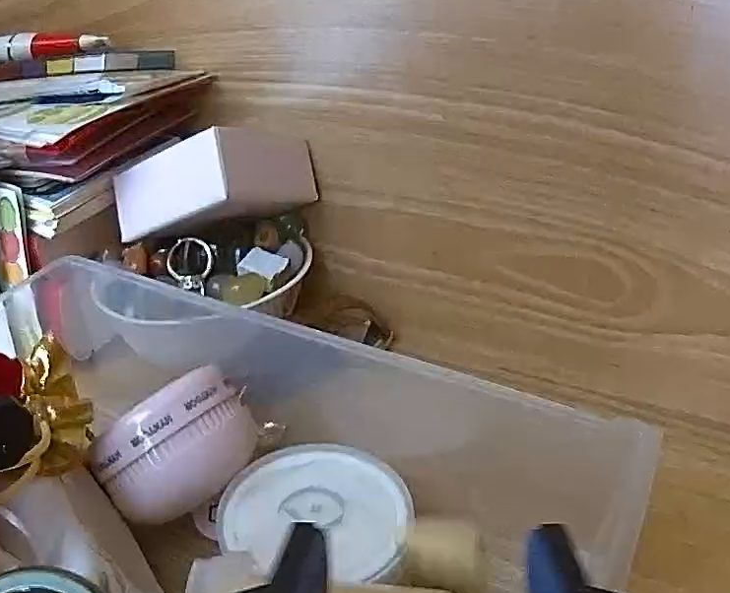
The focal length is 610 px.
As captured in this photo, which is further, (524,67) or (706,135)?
(524,67)

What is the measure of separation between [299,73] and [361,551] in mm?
224

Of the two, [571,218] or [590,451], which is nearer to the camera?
[590,451]

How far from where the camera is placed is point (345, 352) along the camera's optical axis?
193mm

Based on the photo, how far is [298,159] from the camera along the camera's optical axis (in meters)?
0.296

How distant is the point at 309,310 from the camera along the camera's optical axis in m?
0.329

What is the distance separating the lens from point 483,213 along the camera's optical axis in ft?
0.919

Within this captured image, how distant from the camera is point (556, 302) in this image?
11.09 inches

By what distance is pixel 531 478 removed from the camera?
7.03 inches

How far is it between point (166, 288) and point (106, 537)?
0.333 ft

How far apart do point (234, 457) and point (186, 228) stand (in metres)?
0.119

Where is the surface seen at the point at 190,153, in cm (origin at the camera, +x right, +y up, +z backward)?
(-7.5, 6.3, -25.1)

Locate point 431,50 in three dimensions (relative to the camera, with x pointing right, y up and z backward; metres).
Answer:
(0.027, 0.111, -0.257)

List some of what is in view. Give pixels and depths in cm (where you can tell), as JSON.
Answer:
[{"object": "clear plastic bin", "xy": [591, 448]}, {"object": "small pale yellowish block", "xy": [448, 549], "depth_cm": 17.0}, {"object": "white round lid", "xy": [325, 502], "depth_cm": 18.9}]

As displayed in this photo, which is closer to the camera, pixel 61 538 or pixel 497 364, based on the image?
pixel 61 538

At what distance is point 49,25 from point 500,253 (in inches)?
12.99

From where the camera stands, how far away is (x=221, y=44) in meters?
0.301

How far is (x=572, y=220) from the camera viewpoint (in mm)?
261
